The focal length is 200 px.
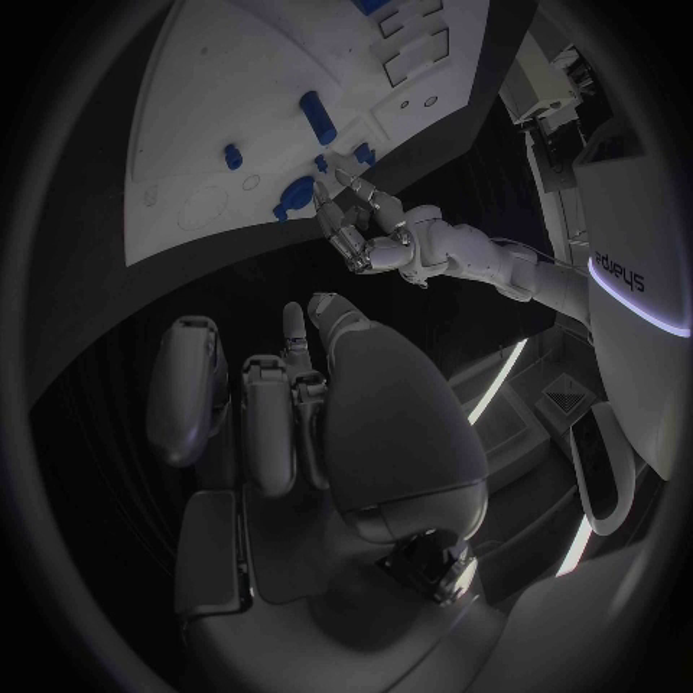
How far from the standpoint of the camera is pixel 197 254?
23.7cm

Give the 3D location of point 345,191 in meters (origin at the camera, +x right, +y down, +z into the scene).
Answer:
(0.009, -0.281, 0.386)

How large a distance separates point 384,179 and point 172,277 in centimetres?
51.6

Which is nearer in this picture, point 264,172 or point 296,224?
point 264,172

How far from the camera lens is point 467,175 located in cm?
82.6

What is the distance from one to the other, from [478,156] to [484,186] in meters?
0.148

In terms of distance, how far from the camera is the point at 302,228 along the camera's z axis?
1.498ft

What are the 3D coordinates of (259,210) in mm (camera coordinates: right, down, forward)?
(-126, -166, 251)

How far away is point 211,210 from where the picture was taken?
0.580 feet

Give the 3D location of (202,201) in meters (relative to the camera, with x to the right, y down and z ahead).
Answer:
(-0.150, -0.125, 0.154)

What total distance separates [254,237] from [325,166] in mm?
183

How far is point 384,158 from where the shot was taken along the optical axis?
0.317 metres

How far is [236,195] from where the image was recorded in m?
0.187

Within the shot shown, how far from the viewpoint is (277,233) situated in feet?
1.268

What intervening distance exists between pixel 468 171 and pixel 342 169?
3.527 feet

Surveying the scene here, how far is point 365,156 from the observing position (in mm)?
233

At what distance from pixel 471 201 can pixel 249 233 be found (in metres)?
1.192

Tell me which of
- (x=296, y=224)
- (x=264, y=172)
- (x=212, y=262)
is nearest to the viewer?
(x=264, y=172)

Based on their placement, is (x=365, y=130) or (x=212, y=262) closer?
(x=365, y=130)

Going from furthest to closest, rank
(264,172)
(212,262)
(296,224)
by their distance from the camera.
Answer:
(296,224) → (212,262) → (264,172)

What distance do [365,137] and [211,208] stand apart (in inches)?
8.78

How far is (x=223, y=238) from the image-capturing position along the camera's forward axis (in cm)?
25.7
